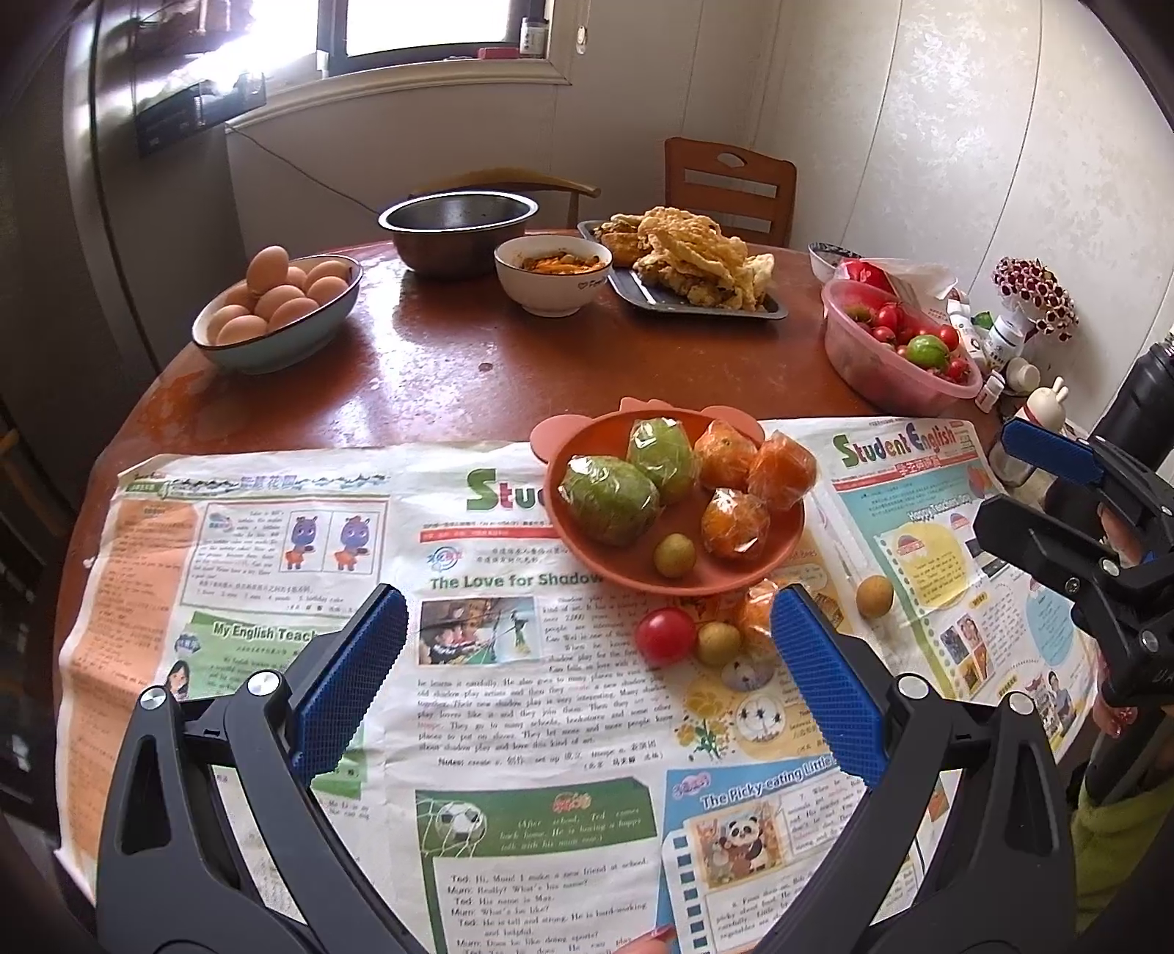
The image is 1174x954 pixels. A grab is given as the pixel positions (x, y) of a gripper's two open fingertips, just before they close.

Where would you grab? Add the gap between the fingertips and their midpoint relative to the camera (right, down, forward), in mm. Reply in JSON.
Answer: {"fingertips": [[845, 575], [888, 633]], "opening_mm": 48, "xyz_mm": [170, 82, 228]}

